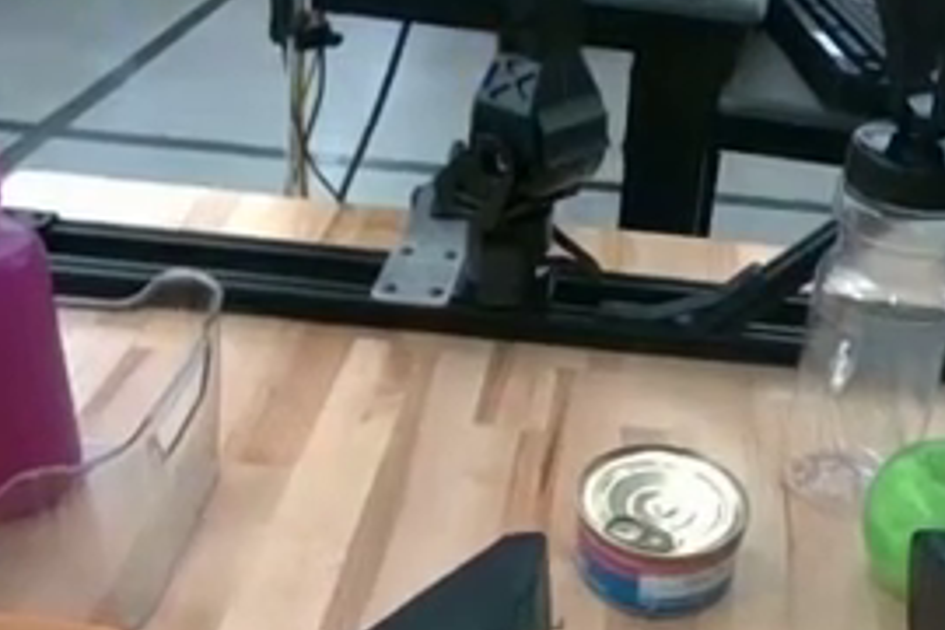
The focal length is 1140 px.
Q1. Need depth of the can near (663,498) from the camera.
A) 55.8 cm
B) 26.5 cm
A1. A

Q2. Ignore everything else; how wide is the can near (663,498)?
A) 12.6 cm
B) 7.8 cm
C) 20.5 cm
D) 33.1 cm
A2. B

